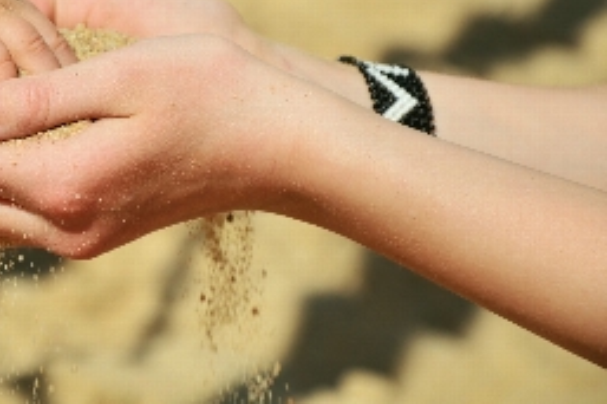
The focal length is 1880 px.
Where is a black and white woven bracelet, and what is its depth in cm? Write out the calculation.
Position in the image: (397, 95)
Edges: (341, 57), (435, 128)
Size in pixels = √((435 − 341)² + (128 − 57)²) = 118 px
True size ≈ 4.4 cm
Depth = focal length × true size / size in pixels = 1880 × 4.4 / 118 = 70.1 cm
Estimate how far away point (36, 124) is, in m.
0.583
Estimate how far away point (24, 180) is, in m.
0.576
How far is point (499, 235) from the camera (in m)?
0.571
